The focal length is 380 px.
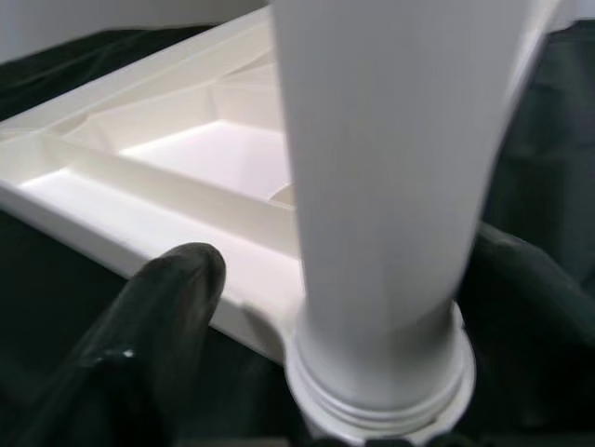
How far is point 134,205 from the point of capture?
202mm

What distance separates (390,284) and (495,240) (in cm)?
2.5

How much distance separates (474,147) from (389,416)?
5.5 cm

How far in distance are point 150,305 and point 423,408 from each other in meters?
0.057

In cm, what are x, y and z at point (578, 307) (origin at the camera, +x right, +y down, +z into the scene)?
(4.5, 1.4, 6.1)

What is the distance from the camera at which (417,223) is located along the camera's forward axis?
0.202 ft

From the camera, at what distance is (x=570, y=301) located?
0.203ft

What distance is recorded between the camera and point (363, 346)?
0.075 metres

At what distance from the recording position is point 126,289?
0.072 metres

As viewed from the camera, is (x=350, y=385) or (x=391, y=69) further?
(x=350, y=385)

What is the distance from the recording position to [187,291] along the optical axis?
0.072 m

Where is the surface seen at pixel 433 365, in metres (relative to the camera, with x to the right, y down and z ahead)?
(0.028, 0.030, 0.078)

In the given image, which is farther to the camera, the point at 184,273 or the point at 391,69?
the point at 184,273

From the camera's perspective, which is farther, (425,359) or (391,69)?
(425,359)

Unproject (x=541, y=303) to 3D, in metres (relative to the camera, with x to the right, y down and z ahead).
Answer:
(0.040, 0.014, 0.062)

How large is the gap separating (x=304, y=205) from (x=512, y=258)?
0.039m

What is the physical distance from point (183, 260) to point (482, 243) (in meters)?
0.061

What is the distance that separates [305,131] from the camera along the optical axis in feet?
0.200

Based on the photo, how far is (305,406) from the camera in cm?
8.1

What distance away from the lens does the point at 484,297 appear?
0.071m
